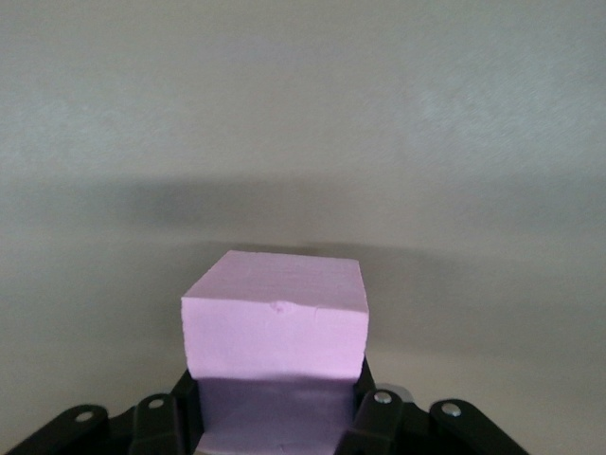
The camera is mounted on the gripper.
- how far is the surface at (560, 150) from the surface at (123, 312) in real life
- 290 mm
- Less than 500 mm from the camera: is that where the surface at (159, 172) is?
- yep
- In this picture, how far from the camera is the surface at (123, 312)?
- 248 mm
- How far is the surface at (3, 281) beyond the surface at (555, 165) as seen from the camera?
- 44 mm
